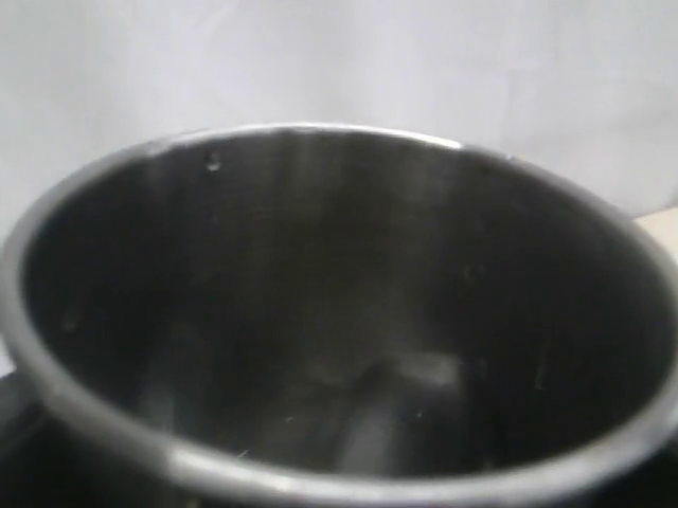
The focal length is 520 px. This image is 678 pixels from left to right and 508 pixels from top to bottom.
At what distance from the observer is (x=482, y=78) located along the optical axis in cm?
40.4

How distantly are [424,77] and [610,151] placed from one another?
0.780ft

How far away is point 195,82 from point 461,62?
0.642ft

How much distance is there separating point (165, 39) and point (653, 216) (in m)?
0.52

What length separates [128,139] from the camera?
1.028ft

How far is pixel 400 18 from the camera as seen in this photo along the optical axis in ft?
1.16

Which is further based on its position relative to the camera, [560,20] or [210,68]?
[560,20]

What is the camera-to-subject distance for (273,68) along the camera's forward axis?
331mm

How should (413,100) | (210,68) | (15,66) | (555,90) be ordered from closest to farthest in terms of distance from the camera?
(15,66) → (210,68) → (413,100) → (555,90)

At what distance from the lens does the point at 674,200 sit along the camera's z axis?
588 millimetres

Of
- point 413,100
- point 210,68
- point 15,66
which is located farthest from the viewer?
point 413,100

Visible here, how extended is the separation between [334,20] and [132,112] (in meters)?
0.14

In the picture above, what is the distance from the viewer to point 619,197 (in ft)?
1.78

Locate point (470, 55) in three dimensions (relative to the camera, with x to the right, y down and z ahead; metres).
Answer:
(0.099, -0.130, 0.390)

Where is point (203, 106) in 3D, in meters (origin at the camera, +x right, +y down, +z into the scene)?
(-0.082, -0.077, 0.323)

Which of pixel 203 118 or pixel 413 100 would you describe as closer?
pixel 203 118

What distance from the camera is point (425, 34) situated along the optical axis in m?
0.37

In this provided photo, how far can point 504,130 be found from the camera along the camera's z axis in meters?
0.44

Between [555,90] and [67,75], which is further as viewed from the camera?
[555,90]

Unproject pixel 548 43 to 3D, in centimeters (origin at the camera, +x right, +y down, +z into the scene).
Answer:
(16.7, -14.7, 41.6)

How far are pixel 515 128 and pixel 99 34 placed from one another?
0.32m

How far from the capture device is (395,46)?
36.1 centimetres

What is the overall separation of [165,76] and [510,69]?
26.0 cm
